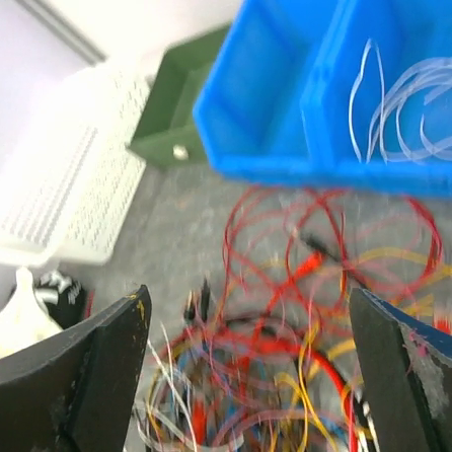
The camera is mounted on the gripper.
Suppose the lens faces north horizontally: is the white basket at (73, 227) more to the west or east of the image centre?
west
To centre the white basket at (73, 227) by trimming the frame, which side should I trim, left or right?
right
